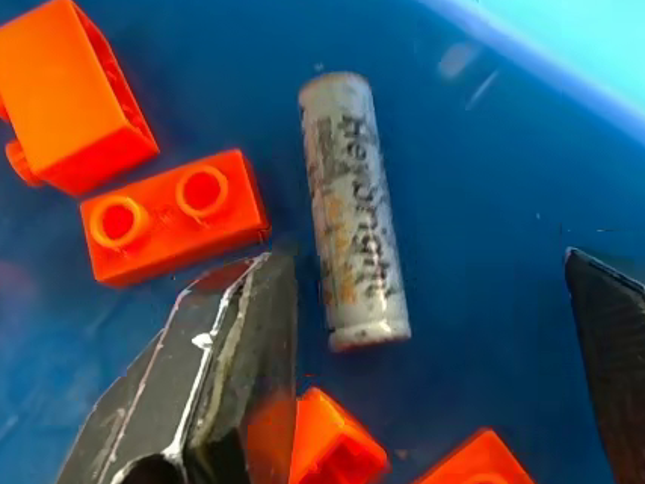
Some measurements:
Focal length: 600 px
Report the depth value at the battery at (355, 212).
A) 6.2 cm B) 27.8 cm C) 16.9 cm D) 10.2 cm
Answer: D) 10.2 cm
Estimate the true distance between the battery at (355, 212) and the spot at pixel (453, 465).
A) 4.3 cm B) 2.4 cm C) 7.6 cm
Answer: A) 4.3 cm
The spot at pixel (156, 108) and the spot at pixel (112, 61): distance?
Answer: 1.2 cm.
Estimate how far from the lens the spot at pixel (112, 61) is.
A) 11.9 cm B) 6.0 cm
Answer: A) 11.9 cm
